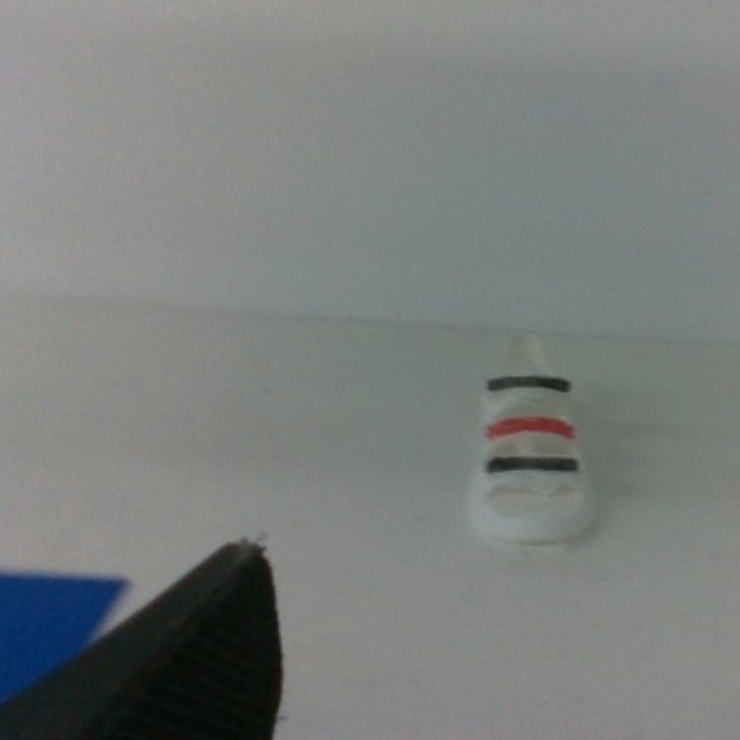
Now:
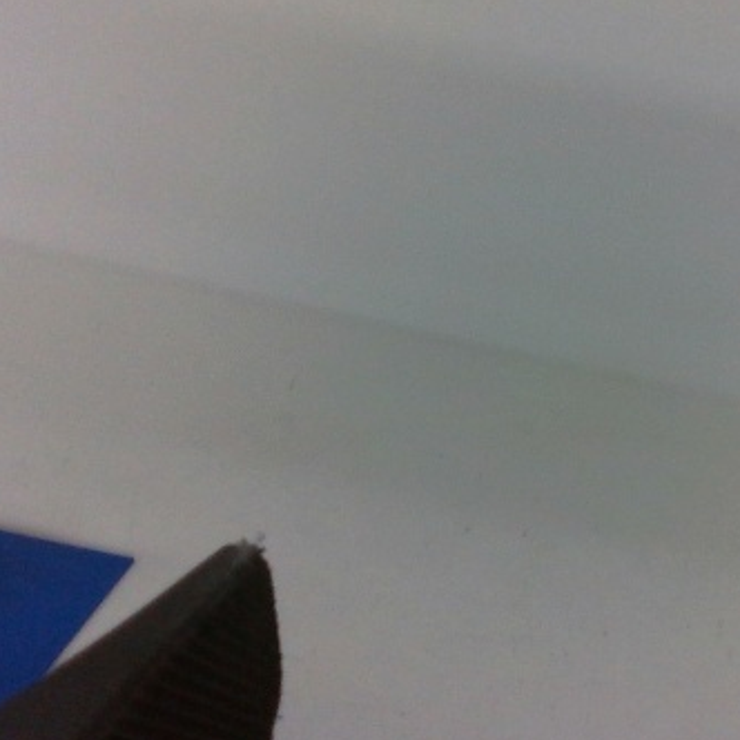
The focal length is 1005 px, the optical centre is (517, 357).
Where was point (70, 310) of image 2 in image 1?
[37, 355]
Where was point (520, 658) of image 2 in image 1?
[519, 617]
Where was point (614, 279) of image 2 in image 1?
[571, 240]
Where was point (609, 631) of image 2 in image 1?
[606, 579]
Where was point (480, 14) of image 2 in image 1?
out of view
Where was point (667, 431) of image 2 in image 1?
[645, 381]
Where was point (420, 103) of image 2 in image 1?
[350, 95]
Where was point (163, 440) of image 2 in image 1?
[143, 464]
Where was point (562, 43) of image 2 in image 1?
[481, 13]
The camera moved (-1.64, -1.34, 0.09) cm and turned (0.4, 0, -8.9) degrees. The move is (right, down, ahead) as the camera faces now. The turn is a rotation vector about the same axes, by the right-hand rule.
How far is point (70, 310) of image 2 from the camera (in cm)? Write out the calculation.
Match in image 1: (37, 355)
Lens distortion: small
With the camera's turn undone = (37, 355) rotated by (-0.4, 0, 8.9) degrees = (43, 288)
Disparity in x = 43 - 70 = -27 px
Pixels from centre = 43 - 517 = -474 px
Depth = (focal length * move right - pixels from centre * move ahead) / disparity = (1005 * (-1.64) - (-474) * 0.09) / (-27) = (-1648.2 - (-42.66)) / (-27) = -1605.54 / (-27) = 59.5 cm
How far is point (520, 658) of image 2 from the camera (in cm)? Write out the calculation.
Match in image 1: (519, 617)
Lens distortion: small
With the camera's turn undone = (519, 617) rotated by (-0.4, 0, 8.9) degrees = (478, 622)
Disparity in x = 478 - 520 = -42 px
Pixels from centre = 478 - 517 = -39 px
Depth = (focal length * move right - pixels from centre * move ahead) / disparity = (1005 * (-1.64) - (-39) * 0.09) / (-42) = (-1648.2 - (-3.51)) / (-42) = -1644.69 / (-42) = 39.2 cm
